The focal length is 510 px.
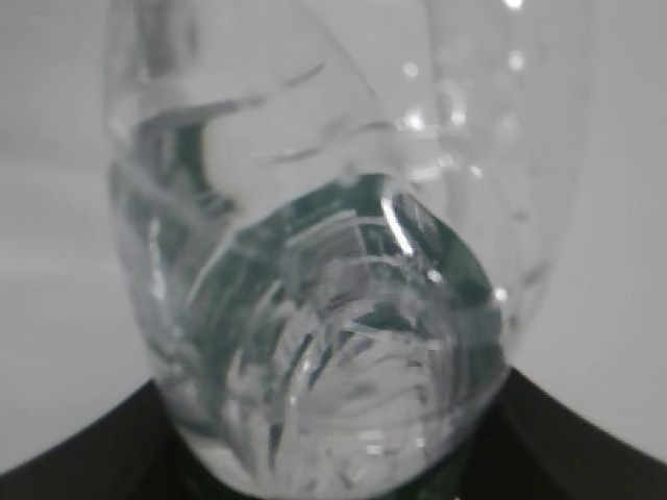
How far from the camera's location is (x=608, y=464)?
0.066 metres

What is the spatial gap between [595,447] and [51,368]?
224mm

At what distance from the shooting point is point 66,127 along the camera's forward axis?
0.249m

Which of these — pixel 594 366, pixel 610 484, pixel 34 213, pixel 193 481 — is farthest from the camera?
pixel 594 366

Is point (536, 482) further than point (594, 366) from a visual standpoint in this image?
No

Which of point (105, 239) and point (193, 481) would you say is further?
point (105, 239)

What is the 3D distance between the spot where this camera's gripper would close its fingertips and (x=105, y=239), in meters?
0.177

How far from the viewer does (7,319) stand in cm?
21.5

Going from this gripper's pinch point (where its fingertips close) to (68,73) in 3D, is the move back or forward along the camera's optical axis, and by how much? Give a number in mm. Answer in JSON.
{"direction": "forward", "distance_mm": 133}

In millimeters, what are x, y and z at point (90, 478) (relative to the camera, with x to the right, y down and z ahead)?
(-29, 30, 62)

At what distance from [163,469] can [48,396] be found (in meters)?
0.188

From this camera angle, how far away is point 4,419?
0.207 metres

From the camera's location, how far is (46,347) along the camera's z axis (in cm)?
22.5

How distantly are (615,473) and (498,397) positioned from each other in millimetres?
23

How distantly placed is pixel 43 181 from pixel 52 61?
0.198 ft

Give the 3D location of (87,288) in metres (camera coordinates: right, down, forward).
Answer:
(-0.118, 0.027, 0.244)

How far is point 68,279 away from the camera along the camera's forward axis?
0.781ft

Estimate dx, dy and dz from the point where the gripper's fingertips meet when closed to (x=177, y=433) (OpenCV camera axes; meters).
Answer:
(-0.022, 0.004, -0.045)

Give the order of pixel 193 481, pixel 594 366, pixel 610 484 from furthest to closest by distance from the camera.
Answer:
pixel 594 366, pixel 193 481, pixel 610 484

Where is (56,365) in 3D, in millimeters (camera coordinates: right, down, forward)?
(-123, 59, 227)

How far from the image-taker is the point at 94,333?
9.57 inches

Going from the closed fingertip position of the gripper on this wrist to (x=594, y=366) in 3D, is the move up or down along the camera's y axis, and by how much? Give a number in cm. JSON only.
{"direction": "down", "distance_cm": 7.5}

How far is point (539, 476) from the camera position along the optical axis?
6.6cm

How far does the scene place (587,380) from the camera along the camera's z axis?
1.261ft

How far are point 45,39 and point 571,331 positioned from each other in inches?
14.96

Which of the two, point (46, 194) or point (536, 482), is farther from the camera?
point (46, 194)

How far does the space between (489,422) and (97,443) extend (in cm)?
6.0
